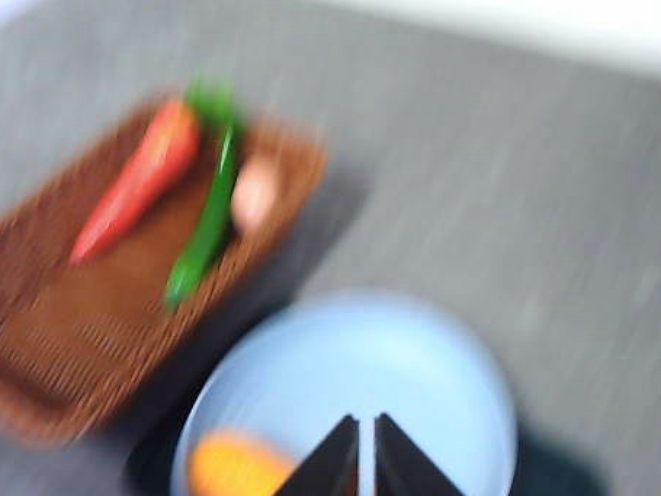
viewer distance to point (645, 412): 40.9 centimeters
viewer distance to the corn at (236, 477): 36.7 centimeters
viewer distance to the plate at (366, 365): 45.3 centimeters
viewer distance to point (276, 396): 44.3 centimeters
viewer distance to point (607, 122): 62.1 centimeters
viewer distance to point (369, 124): 66.4 centimeters
